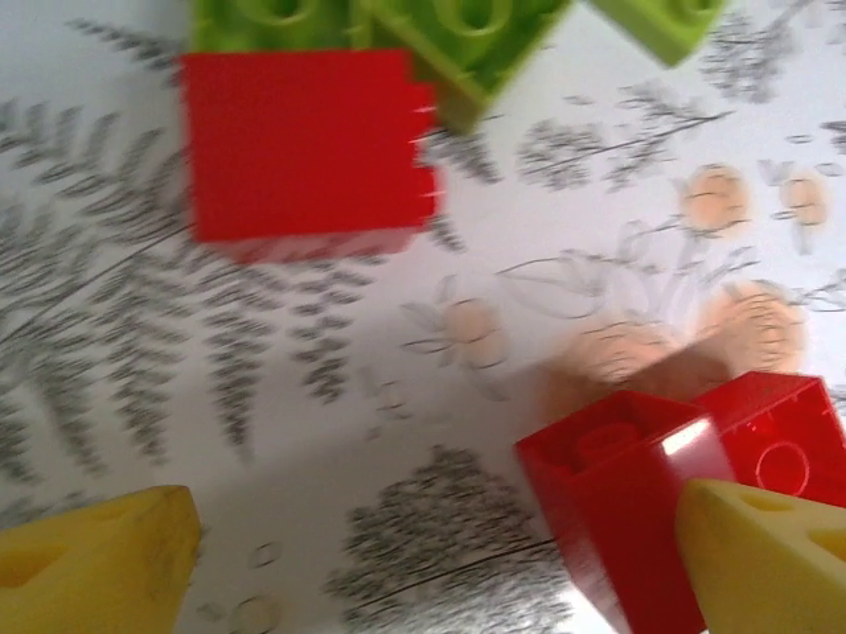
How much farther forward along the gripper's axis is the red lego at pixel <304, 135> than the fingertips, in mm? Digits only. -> 22
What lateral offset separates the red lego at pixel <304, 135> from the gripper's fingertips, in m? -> left: 0.02
